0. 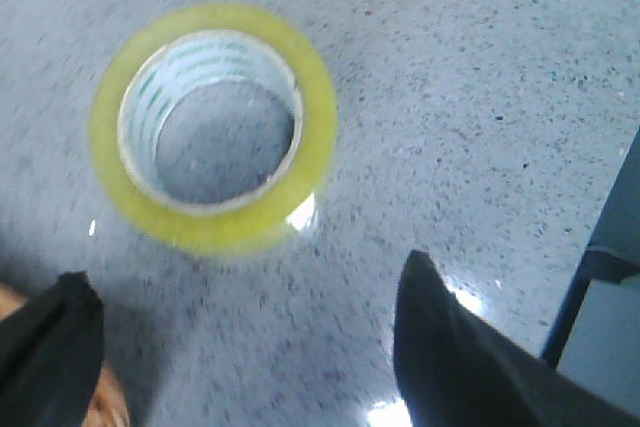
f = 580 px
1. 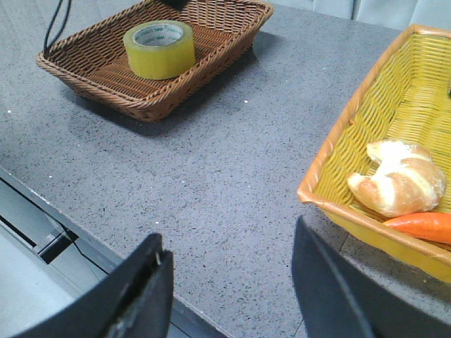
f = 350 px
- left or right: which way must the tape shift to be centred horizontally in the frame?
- Right
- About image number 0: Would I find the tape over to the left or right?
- Left
